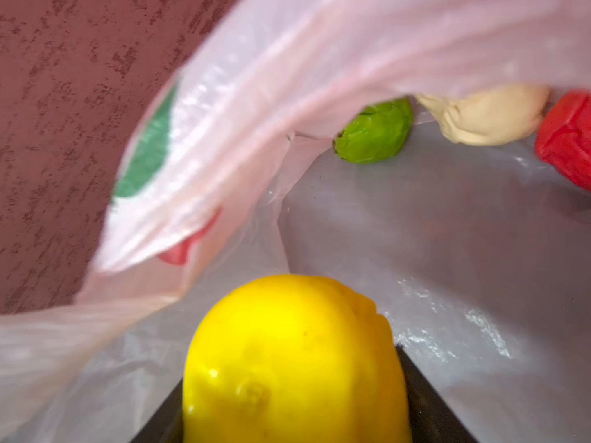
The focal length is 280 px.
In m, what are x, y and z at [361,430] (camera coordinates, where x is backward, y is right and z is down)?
(-0.064, 0.015, 0.043)

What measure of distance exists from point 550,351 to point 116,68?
554 millimetres

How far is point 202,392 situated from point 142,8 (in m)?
0.504

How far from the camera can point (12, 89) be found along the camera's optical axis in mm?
335

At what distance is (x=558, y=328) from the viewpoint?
0.554 feet

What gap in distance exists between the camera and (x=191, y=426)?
65 millimetres

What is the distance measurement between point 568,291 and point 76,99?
0.556 m

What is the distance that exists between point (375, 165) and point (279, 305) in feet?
0.710

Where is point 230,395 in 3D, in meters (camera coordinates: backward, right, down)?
(-0.066, -0.015, 0.038)

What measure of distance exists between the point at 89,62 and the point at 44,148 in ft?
0.414

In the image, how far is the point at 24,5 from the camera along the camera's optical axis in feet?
1.033

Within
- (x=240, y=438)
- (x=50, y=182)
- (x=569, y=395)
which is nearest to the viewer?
(x=240, y=438)

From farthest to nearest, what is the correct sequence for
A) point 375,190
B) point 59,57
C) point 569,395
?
point 59,57, point 375,190, point 569,395

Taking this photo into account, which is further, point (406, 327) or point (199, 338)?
point (406, 327)

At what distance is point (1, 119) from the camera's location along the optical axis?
0.338m

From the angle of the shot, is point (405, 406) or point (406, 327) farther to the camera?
point (406, 327)

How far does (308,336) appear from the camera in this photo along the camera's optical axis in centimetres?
6.9

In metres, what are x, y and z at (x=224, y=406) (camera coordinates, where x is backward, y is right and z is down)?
(-0.065, -0.016, 0.040)

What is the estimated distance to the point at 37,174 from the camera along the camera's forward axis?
38.3cm

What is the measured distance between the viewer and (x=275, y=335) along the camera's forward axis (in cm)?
6.9

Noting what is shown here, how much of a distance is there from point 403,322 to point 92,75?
48.3 cm

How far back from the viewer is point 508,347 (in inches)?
7.01

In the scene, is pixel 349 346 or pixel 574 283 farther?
pixel 574 283
